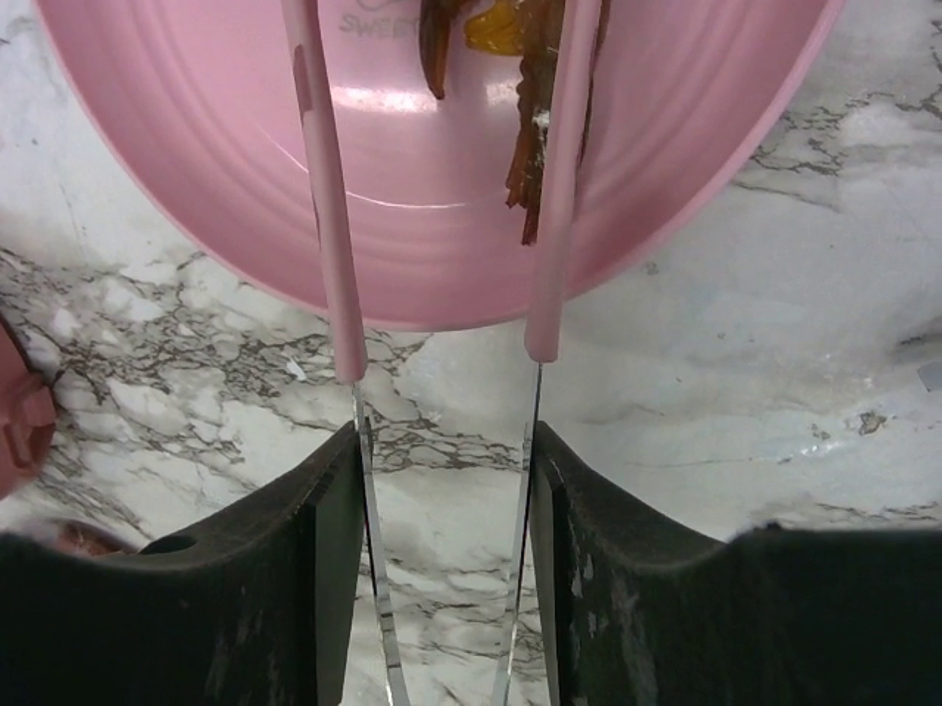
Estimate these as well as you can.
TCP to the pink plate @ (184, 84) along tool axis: 9.3 cm.
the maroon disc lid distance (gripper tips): 20.4 cm.
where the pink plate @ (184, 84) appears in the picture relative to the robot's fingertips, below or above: Above.
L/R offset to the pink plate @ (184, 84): Left 8.2 cm.
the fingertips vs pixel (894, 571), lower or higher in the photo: Higher.
